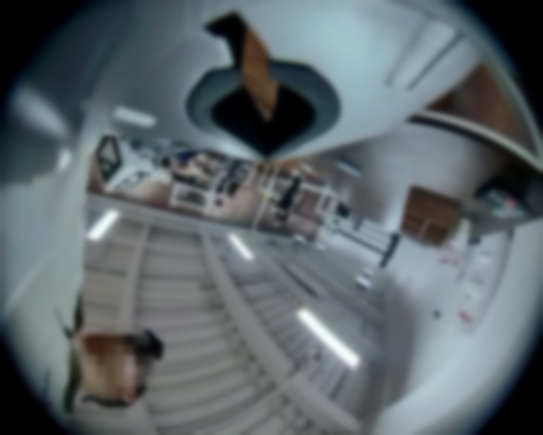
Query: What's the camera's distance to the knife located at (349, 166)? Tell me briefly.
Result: Maybe 40 centimeters.
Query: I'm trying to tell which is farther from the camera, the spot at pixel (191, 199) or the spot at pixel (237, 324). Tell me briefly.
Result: The spot at pixel (191, 199) is the more distant one.
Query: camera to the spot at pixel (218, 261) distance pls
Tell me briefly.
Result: About 261 centimeters.
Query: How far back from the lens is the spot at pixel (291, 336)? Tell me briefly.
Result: Close to 180 centimeters.
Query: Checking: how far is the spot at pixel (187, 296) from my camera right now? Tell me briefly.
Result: About 173 centimeters from the camera.
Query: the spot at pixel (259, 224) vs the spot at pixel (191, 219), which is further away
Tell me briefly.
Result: It's the spot at pixel (259, 224).
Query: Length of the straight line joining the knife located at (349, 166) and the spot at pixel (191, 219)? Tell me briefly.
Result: I get 422 centimeters.
